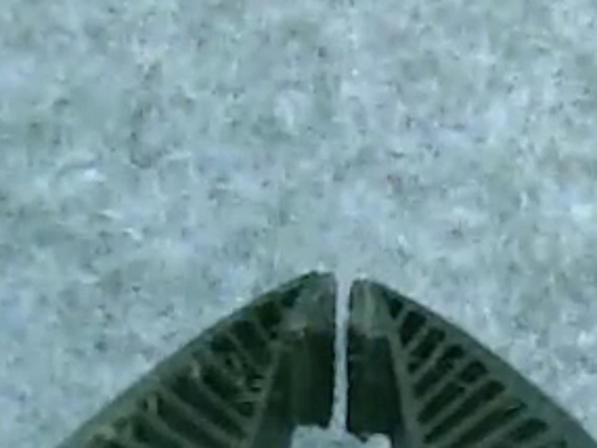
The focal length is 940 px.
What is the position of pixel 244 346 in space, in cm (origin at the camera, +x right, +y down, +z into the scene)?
(-0.6, 1.4, 11.6)

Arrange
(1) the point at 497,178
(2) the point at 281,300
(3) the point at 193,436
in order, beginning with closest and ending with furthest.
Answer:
(3) the point at 193,436
(2) the point at 281,300
(1) the point at 497,178

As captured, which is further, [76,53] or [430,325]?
[76,53]

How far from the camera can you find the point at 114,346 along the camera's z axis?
156mm

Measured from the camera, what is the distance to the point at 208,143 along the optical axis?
157 mm

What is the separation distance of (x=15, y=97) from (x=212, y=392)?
81 mm

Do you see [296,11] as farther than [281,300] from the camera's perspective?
Yes

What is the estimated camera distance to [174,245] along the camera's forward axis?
156 mm

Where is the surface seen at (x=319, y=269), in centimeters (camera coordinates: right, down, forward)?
(0.3, 0.7, 15.1)

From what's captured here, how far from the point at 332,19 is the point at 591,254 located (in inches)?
2.25

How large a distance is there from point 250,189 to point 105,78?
0.032 meters

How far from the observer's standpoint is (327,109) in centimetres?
15.4

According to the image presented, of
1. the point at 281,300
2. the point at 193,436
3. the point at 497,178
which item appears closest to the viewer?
the point at 193,436

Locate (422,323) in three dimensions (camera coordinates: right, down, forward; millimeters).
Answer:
(16, 13, 120)

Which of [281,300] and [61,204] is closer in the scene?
[281,300]

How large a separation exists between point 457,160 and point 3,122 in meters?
0.077

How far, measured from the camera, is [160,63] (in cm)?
16.1

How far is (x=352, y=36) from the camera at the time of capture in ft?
0.509

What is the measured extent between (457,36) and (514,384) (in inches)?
2.65

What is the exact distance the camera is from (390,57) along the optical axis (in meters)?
0.153

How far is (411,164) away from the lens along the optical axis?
15.1cm

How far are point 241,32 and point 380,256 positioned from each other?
0.045 m

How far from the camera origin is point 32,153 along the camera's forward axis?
0.535 ft
